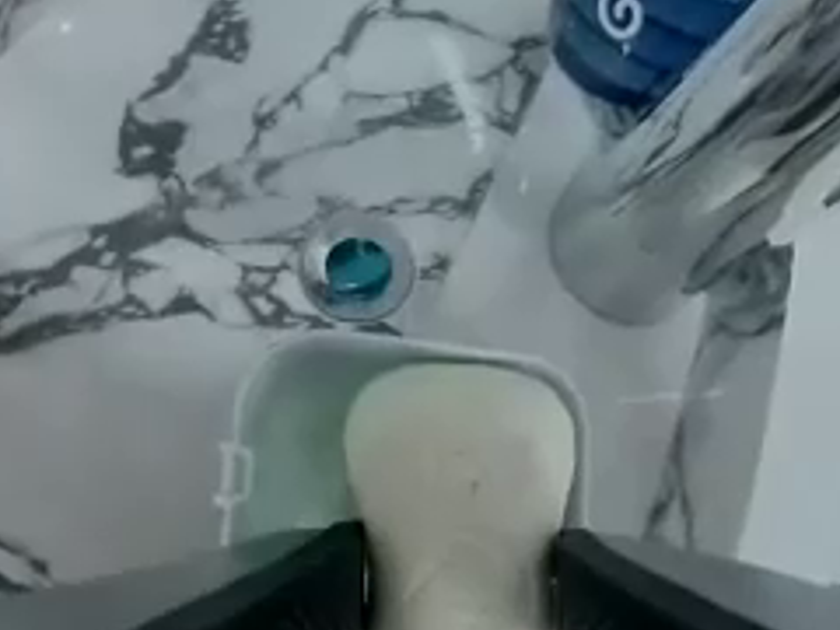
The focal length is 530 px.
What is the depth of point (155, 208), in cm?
25.8
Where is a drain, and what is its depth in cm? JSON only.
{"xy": [355, 267], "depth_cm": 27.6}
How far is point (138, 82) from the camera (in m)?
0.278
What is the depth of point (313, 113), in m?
0.299
